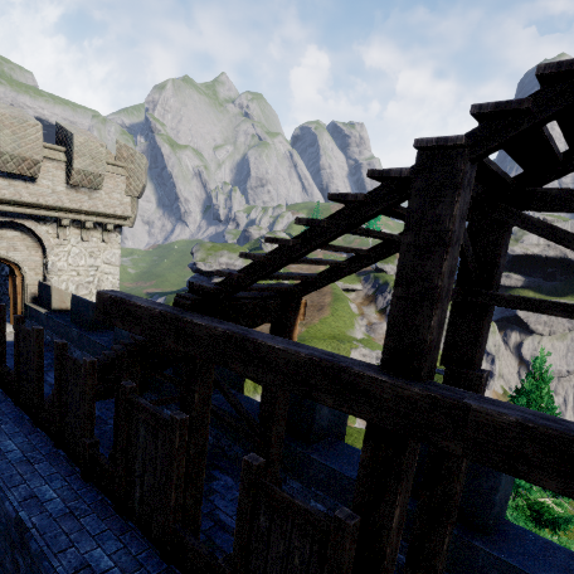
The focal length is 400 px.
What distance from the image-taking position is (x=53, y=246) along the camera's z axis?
16176 mm

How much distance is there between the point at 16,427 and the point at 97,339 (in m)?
5.68

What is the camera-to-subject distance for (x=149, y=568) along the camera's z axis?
4.01 metres

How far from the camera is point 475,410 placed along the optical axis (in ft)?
8.41

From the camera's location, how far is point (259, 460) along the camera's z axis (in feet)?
10.9

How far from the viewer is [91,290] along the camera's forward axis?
17881 mm

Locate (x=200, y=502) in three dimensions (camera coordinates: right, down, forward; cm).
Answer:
(-113, 285, 505)

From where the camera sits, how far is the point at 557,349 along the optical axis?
6485 cm

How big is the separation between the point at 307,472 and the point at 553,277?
78452 mm

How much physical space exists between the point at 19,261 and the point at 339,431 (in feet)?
46.6

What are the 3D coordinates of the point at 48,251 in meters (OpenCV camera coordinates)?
(-9.40, -1.35, 16.01)

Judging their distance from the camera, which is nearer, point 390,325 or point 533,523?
point 390,325

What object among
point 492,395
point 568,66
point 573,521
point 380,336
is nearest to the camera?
point 568,66

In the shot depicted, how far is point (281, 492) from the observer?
3.07m

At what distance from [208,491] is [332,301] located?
48048mm

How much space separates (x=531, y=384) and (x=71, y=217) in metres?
18.8

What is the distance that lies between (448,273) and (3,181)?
15905mm

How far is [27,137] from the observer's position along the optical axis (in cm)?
1407

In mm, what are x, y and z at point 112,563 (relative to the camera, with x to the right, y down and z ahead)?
(-1854, 2941, 4016)

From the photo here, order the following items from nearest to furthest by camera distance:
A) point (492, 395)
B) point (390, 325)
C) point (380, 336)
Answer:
point (390, 325) < point (380, 336) < point (492, 395)

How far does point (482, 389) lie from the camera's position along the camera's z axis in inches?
157

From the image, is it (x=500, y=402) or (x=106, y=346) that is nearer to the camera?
(x=500, y=402)

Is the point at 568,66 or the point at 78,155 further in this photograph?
the point at 78,155
